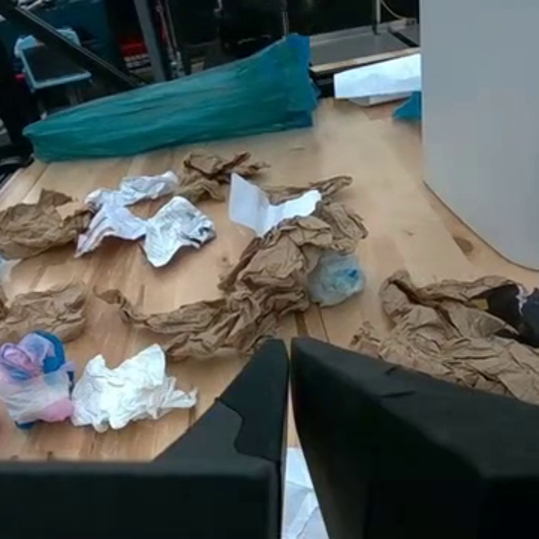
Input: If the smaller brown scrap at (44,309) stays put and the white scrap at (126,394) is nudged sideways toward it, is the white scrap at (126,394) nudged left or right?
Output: Left
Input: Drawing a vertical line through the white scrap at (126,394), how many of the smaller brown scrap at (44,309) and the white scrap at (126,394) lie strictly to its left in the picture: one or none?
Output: One
